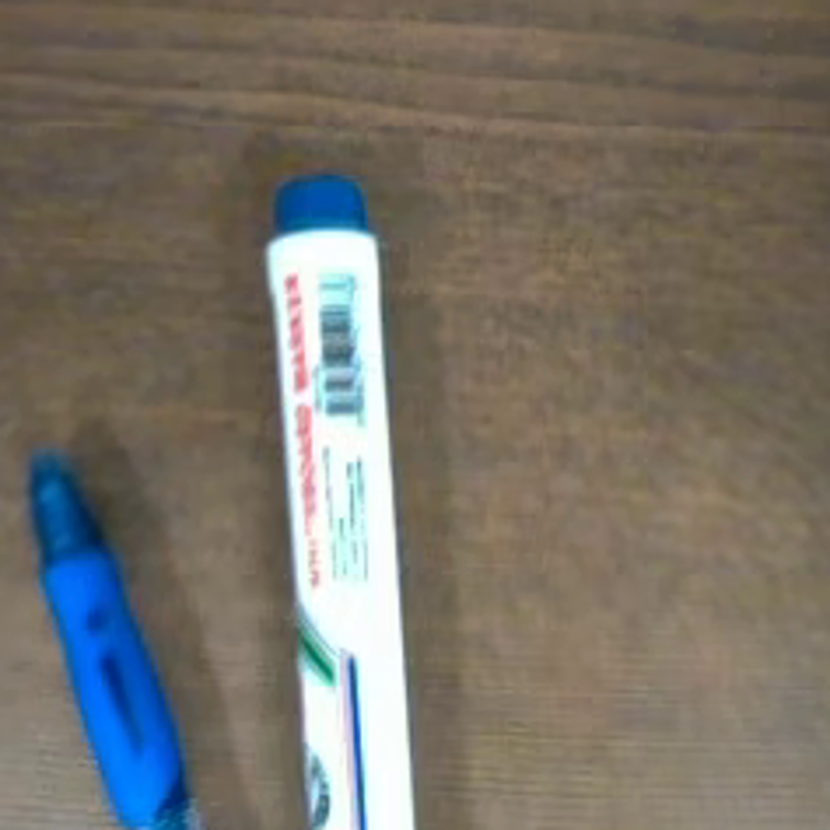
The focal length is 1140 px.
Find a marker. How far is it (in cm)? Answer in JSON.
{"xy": [320, 250], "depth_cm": 16.1}
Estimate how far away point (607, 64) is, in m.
0.173
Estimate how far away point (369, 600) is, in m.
0.163
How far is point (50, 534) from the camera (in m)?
0.170
